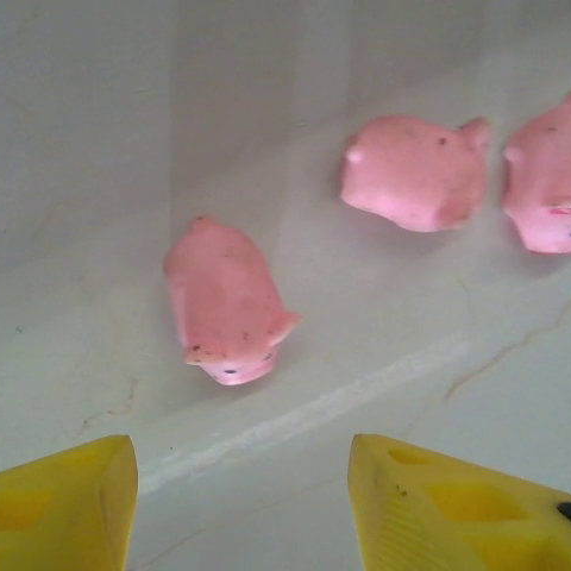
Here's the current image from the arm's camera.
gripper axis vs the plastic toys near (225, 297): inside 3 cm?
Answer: yes
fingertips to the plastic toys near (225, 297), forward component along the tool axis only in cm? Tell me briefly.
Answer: 4.1 cm or so.
